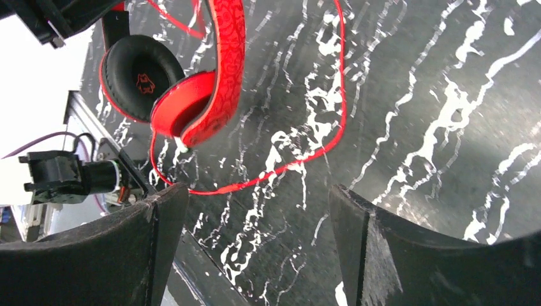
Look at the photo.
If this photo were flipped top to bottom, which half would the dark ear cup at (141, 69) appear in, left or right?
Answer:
Left
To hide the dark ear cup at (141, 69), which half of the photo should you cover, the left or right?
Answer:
Left
